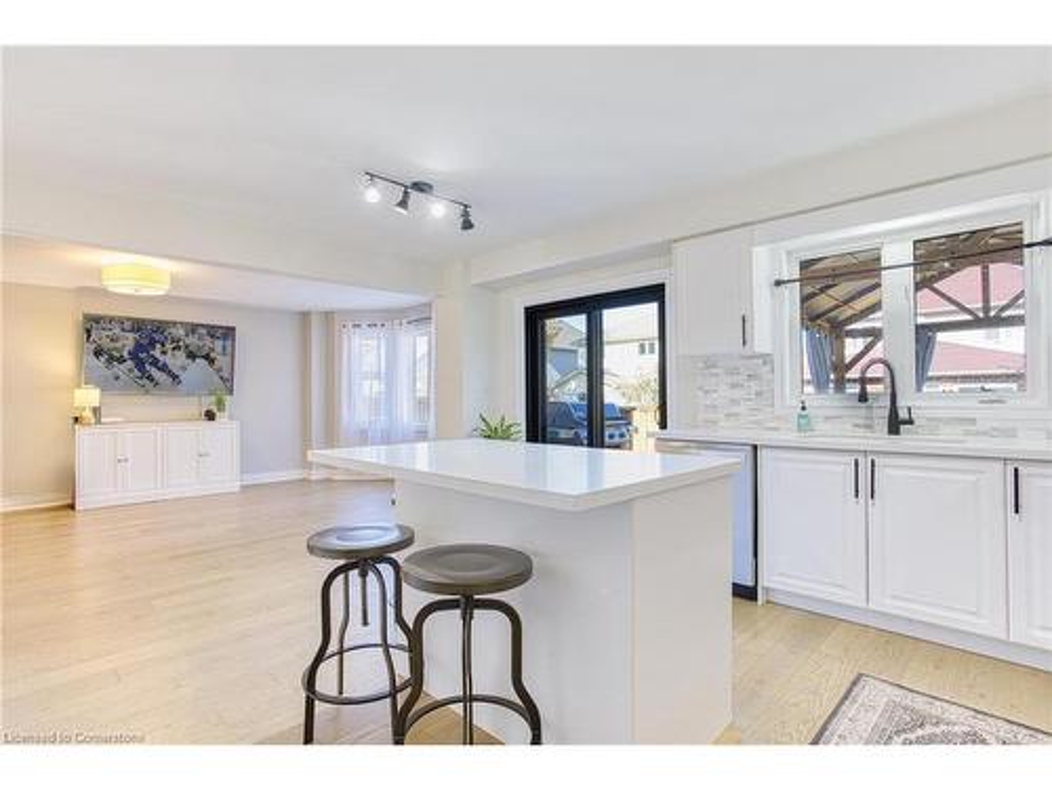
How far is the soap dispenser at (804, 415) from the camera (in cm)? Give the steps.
Edge pixels: (802, 399), (805, 432)
Real size ~ 19.9 cm
Apparent size = sqrt((805 - 802)**2 + (432 - 399)**2) = 33 px
Focal length ~ 560 px
Distance from the camera = focal length * real size / apparent size = 560 * 19.9 / 33 = 337.7 cm
